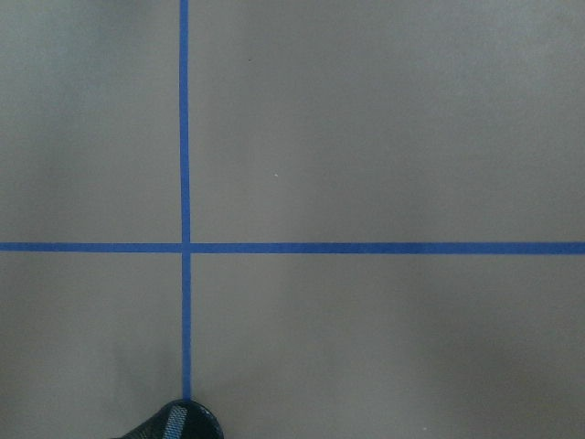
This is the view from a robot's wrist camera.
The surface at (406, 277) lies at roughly 36.3cm from the camera.
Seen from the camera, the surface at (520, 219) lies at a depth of 33.9cm.
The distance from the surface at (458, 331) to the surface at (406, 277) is 6.0cm.
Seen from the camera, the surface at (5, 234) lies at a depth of 50.0cm.
